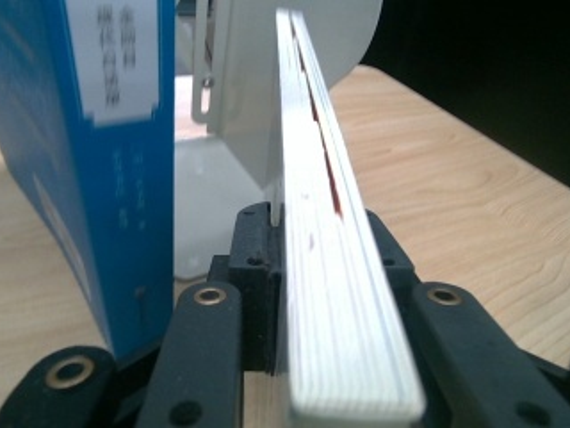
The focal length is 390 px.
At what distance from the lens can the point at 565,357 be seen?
0.225 m

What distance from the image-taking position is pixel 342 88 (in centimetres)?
45.8

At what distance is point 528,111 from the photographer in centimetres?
98.7

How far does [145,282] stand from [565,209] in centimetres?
36.1

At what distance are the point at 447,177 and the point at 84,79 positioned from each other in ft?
1.065

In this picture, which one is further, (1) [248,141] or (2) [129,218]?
(1) [248,141]

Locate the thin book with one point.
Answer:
(332,268)

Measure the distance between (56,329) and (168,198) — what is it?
0.105 meters

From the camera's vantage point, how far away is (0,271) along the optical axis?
7.48 inches

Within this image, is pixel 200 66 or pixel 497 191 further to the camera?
pixel 497 191

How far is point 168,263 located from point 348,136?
266 millimetres

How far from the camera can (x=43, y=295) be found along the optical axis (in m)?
0.186

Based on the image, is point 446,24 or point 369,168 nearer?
point 369,168

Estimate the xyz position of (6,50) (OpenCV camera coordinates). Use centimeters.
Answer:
(-7.8, -4.5, 10.3)

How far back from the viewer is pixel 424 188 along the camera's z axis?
329 mm

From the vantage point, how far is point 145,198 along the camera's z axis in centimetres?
11.8

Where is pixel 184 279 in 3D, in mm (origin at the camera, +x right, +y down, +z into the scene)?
(-55, 36, 209)

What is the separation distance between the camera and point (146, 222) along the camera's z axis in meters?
0.124
